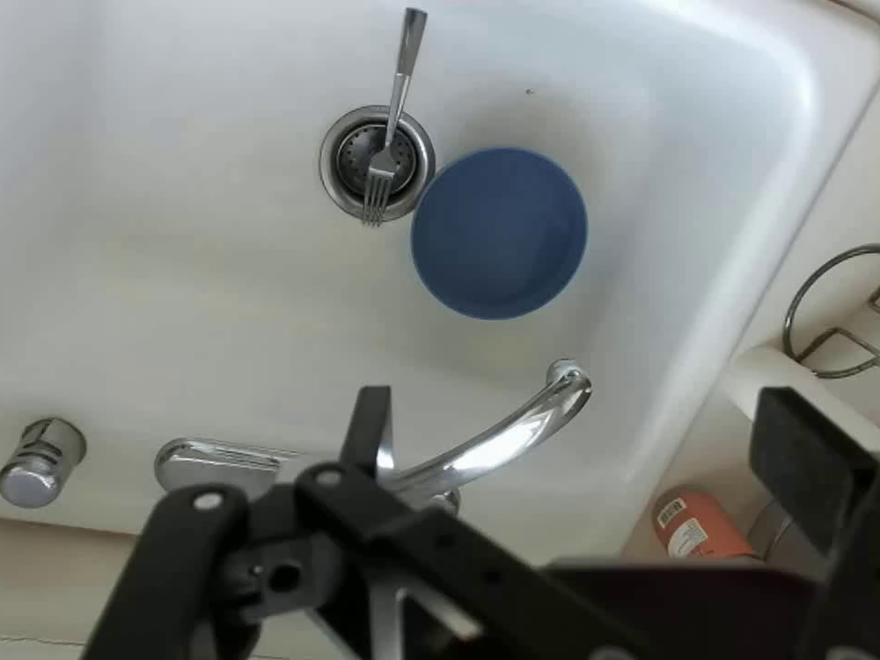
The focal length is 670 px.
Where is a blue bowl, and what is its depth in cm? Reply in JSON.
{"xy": [499, 227], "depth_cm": 67.2}
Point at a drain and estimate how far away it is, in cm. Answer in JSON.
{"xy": [352, 143], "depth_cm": 65.2}
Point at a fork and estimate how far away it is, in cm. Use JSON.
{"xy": [380, 170], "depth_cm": 66.9}
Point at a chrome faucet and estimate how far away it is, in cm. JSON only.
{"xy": [192, 461], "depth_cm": 54.1}
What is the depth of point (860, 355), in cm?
62.3
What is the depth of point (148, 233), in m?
0.651
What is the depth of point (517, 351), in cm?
75.4
